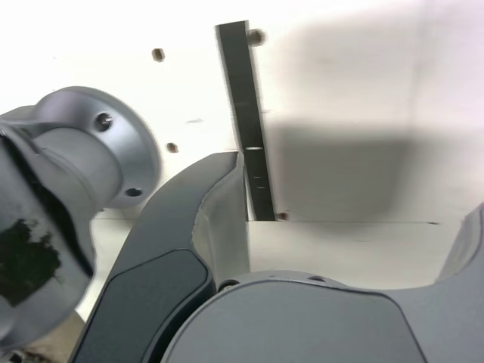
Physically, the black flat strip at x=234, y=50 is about 6 inches in length.
